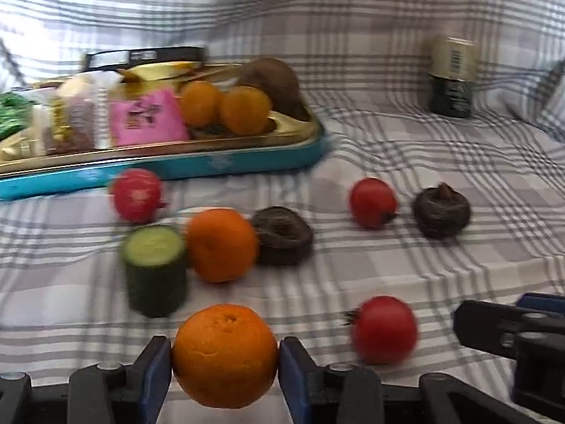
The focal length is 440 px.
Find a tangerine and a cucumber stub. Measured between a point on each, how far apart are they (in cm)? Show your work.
Tangerine: at (226, 361), depth ≈ 13.0 cm
Cucumber stub: at (156, 270), depth ≈ 21.4 cm
Gap across the image ≈ 4.1 cm
Depth gap = 21.4 - 13.0 = 8.4 cm
Total distance = √(gap across the image² + depth gap²) = √(4.1² + 8.4²) = 9.3 cm
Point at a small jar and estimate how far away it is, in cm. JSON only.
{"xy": [450, 77], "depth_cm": 42.0}
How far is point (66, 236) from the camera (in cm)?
27.9
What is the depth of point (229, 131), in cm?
32.6
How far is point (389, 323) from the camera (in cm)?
19.3
